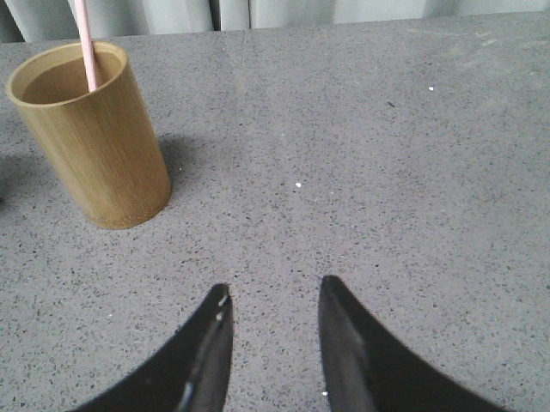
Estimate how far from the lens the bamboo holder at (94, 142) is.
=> 28.8 centimetres
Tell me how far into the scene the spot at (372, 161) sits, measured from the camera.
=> 39.7 centimetres
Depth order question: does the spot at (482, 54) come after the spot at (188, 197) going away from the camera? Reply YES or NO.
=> YES
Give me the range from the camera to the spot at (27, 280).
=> 33.1 centimetres
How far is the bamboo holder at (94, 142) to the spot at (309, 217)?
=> 17.6 centimetres
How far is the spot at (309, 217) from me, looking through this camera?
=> 35.7 centimetres
